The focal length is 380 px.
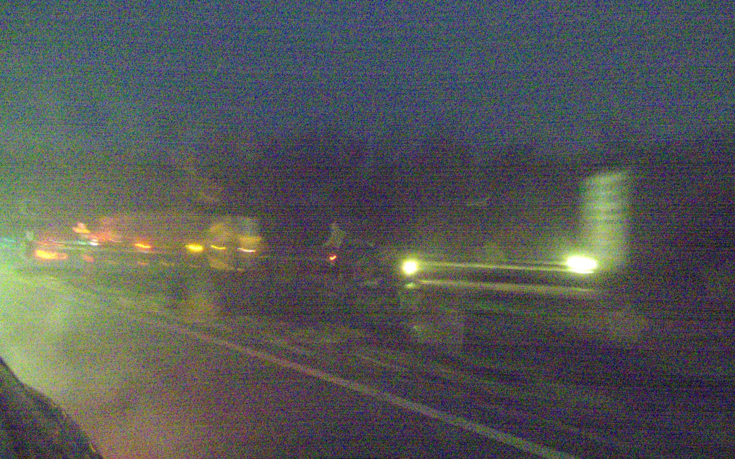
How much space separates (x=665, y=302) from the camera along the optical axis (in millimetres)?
5934

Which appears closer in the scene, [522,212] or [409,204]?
[522,212]

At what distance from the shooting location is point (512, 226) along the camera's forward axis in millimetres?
47217

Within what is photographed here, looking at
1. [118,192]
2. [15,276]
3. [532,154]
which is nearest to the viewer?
[15,276]

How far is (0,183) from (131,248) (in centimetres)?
7088

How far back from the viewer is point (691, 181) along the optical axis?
6.31m

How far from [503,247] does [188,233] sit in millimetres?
34441

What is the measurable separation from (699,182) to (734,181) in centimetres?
52

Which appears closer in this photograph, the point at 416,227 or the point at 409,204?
the point at 416,227

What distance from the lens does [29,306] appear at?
8.13m

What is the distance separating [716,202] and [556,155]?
208 ft

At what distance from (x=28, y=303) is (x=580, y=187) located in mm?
16589

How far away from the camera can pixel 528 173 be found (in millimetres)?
62399

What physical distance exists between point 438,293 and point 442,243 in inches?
1263

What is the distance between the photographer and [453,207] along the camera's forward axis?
166ft

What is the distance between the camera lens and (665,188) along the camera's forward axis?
6539 millimetres

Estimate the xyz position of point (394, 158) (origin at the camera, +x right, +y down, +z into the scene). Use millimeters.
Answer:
(5675, -11732, 66528)

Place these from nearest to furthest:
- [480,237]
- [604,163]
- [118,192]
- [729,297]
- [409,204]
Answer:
[729,297] → [604,163] → [480,237] → [409,204] → [118,192]

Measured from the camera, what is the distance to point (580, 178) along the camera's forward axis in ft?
45.4

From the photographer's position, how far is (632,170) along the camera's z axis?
1137cm

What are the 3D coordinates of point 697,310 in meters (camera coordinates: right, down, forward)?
(5.06, 1.20, 5.75)

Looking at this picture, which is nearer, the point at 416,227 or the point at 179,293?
the point at 179,293

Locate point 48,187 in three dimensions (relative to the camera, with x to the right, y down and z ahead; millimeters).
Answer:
(-55635, -7105, 67910)
